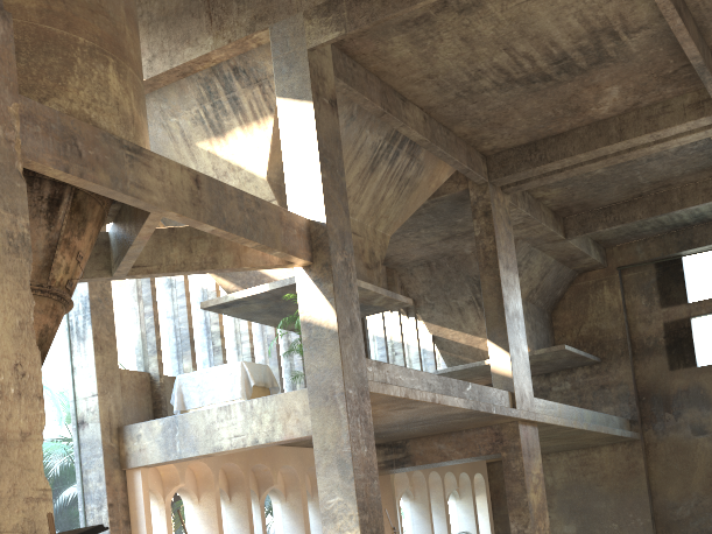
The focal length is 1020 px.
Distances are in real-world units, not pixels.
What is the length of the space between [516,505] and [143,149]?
11.6 metres

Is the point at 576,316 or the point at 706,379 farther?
the point at 576,316

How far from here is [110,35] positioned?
12.2 metres

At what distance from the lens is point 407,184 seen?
20824 millimetres

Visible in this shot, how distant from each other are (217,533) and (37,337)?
23.8ft

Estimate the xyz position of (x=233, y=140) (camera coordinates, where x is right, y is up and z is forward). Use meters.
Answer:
(-2.01, 2.01, 17.38)

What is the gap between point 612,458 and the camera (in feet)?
93.6

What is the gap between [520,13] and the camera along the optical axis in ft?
54.5

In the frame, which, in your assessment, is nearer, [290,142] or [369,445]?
[369,445]

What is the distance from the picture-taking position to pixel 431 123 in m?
19.8

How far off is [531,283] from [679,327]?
440 centimetres

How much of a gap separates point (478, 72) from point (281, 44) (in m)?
4.02

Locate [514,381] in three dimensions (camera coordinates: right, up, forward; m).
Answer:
(3.21, -2.31, 20.78)

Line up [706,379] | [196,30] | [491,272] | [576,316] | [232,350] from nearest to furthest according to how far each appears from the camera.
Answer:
1. [196,30]
2. [491,272]
3. [706,379]
4. [576,316]
5. [232,350]

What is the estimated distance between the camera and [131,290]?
56016 millimetres

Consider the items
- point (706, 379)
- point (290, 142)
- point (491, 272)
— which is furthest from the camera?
point (706, 379)

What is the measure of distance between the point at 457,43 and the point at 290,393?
246 inches

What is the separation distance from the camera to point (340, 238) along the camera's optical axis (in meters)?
15.1

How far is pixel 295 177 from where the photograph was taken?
15.3 metres

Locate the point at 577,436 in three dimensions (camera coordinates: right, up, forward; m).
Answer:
(5.51, -4.17, 25.31)

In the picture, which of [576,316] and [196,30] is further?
[576,316]

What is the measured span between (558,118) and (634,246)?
995 cm

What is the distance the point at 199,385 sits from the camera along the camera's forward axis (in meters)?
16.8
